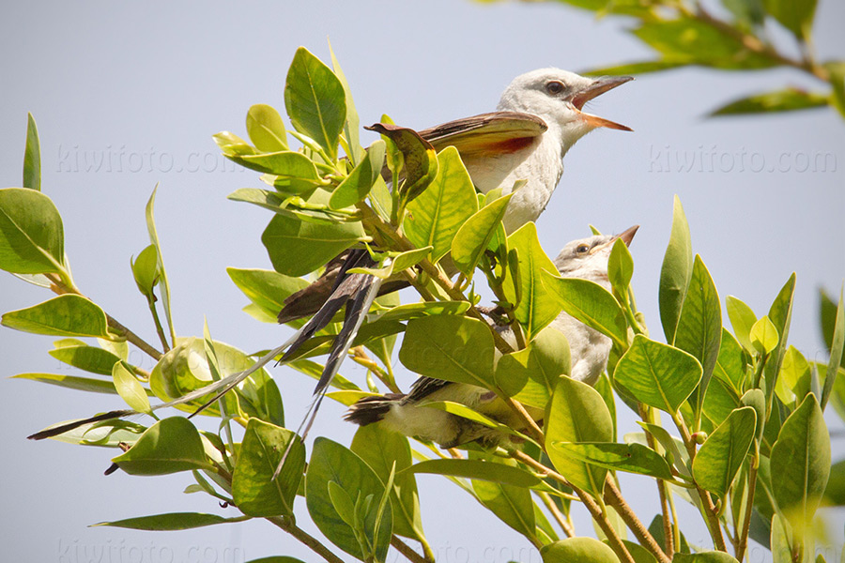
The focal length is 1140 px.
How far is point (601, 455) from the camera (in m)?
0.276
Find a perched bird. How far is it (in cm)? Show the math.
Position in the image: (504, 153)
Edges: (282, 322), (631, 77)
Size in pixels = sqrt((631 - 282)**2 + (322 - 77)**2) = 426 px
Physical size ~ 16.0 cm
Distance = focal length * physical size / size in pixels = 1140 * 16.0 / 426 = 42.8 cm
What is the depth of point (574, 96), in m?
0.509
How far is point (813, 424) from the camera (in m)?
0.266
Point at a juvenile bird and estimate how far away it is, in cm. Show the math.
Position in the image: (487, 400)
Edges: (361, 425), (637, 228)
Size in pixels = sqrt((637 - 361)**2 + (425 - 228)**2) = 339 px
Physical size ~ 11.5 cm
Distance = focal length * physical size / size in pixels = 1140 * 11.5 / 339 = 38.7 cm
